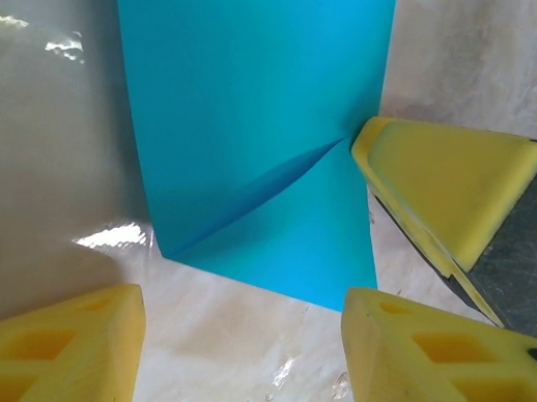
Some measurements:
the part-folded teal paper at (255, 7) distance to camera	9.3 cm
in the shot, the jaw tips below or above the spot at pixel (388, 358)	Above
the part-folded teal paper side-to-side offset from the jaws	Right 0.2 cm
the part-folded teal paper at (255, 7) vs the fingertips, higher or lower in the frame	Higher
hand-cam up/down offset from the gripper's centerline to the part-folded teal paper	Up 6.2 cm
